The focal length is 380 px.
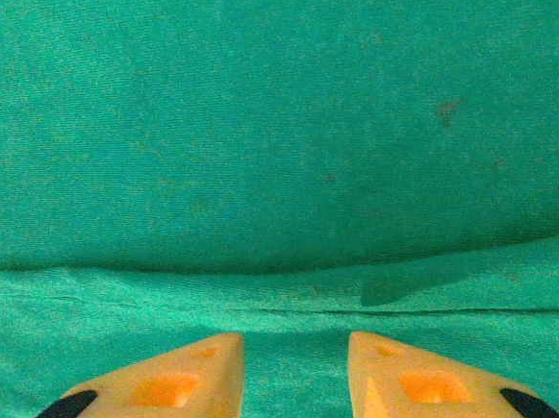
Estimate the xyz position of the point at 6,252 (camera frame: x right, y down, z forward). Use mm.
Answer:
(-110, 17, 155)

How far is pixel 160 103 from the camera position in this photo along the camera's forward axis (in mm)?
115

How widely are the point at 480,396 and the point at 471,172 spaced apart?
0.051 metres

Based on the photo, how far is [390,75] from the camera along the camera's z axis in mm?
91

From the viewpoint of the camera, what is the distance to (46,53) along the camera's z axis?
0.126 m

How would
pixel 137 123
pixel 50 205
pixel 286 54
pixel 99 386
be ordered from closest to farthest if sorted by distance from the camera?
pixel 99 386
pixel 286 54
pixel 137 123
pixel 50 205

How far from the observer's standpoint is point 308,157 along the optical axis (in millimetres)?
103

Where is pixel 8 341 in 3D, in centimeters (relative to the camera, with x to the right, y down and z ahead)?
(-11.7, 5.8, 16.6)

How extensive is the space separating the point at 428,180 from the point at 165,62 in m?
0.082

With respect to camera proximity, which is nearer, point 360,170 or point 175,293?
point 360,170

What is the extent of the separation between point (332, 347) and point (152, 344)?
0.222 ft

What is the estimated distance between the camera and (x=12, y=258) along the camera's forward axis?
155 mm

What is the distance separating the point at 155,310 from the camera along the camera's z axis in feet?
0.438

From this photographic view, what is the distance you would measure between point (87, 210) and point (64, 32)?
5.9cm

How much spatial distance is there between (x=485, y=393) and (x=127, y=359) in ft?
0.418

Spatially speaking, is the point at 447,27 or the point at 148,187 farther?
the point at 148,187

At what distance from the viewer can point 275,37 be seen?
0.098 meters

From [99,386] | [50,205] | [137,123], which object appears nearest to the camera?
[99,386]

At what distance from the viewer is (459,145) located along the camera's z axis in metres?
0.089

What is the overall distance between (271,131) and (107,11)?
0.063 m

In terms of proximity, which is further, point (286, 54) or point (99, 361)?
point (99, 361)

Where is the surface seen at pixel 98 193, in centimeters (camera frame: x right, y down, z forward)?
(-6.2, -0.5, 13.2)

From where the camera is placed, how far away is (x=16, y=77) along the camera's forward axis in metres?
0.133
